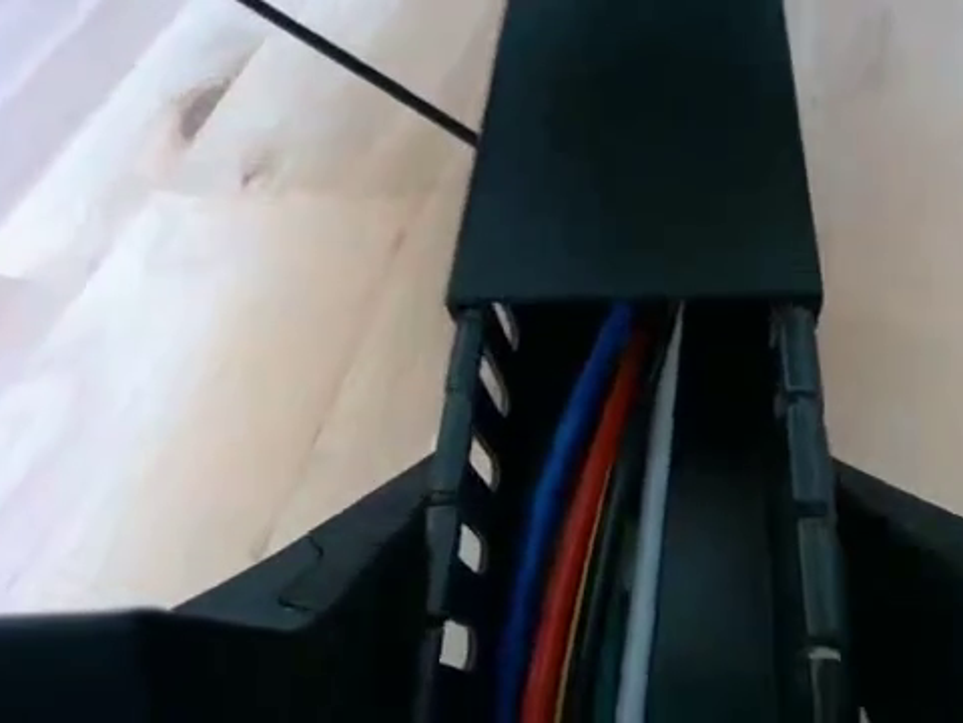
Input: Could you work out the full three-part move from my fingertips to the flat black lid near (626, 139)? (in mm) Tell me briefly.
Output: 2 mm left, 54 mm up and 14 mm forward to get there.
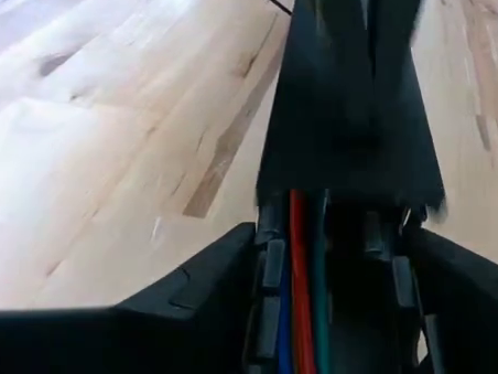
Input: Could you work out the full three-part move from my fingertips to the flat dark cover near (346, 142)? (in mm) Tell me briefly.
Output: 4 mm right, 29 mm up and 7 mm forward to get there.
